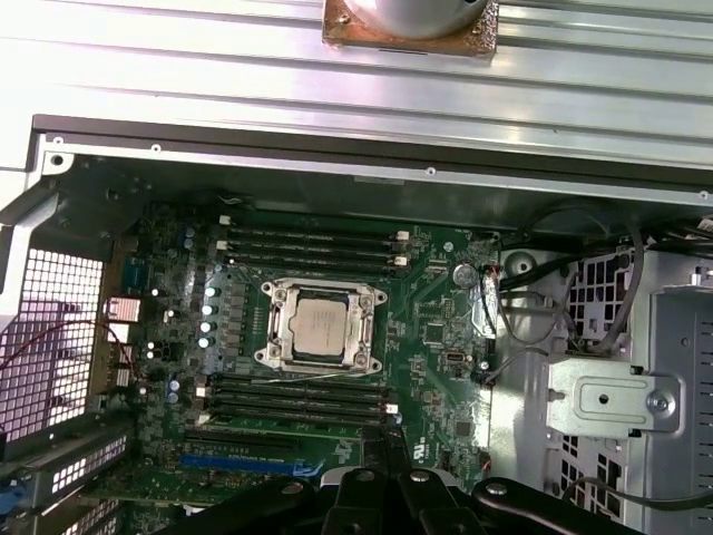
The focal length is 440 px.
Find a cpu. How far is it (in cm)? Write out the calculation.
Position in the image: (318, 326)
Edge pixels: (290, 324), (345, 329)
Apparent size = sqrt((345 - 290)^2 + (329 - 324)^2) = 55 px
Real size ≈ 4.5 cm
Distance = focal length * real size / apparent size = 440 * 4.5 / 55 = 36.0 cm
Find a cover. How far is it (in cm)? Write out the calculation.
Position in the image: (359, 326)
Edge pixels: (267, 322), (373, 332)
Apparent size = sqrt((373 - 267)^2 + (332 - 322)^2) = 106 px
Real size ≈ 8.5 cm
Distance = focal length * real size / apparent size = 440 * 8.5 / 106 = 35.3 cm
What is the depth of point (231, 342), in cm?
35.2
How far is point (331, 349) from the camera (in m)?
0.350
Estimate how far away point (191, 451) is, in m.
0.350
